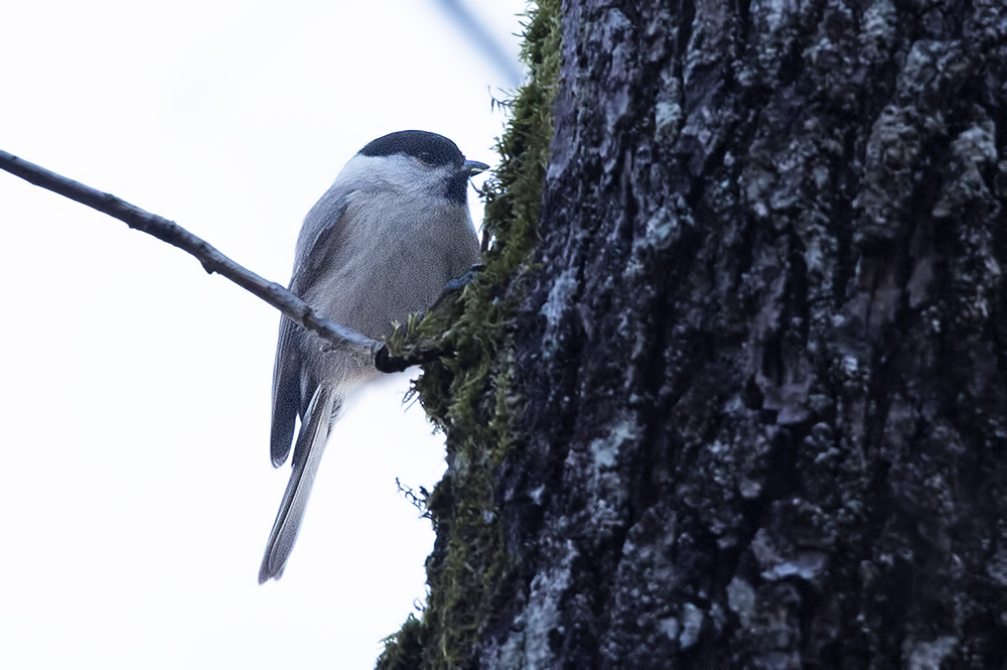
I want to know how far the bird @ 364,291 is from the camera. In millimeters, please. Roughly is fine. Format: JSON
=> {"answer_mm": 354}
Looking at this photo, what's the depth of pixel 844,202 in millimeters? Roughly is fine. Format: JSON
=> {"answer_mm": 202}
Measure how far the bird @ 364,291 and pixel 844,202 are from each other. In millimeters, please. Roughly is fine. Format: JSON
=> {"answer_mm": 171}
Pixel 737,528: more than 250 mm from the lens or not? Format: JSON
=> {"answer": false}
